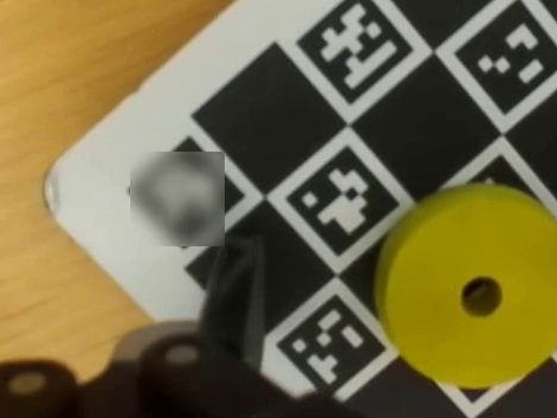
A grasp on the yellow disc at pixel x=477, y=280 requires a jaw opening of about 3.6 centimetres.
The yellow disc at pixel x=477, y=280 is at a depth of 15.9 centimetres.
